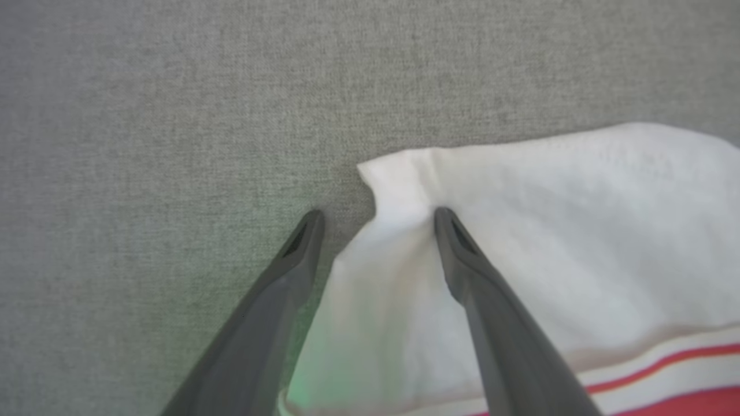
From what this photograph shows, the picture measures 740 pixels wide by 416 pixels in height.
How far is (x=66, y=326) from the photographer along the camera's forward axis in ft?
0.295

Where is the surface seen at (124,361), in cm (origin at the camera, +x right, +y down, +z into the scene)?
(-8.4, 5.7, 9.2)

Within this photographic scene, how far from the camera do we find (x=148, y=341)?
93 millimetres

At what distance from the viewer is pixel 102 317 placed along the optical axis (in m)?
0.092

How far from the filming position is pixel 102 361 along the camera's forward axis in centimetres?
9.2

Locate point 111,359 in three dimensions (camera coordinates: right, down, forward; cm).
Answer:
(-8.9, 5.6, 9.2)

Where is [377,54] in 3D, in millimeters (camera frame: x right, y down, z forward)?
(4, -55, 108)

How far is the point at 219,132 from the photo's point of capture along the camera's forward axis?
103 mm

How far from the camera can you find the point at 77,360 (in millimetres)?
91

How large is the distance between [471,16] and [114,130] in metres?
0.142

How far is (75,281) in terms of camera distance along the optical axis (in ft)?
0.302

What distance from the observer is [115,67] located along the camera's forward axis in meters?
0.101

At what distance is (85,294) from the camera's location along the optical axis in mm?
92

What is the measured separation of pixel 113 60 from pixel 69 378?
0.115 metres
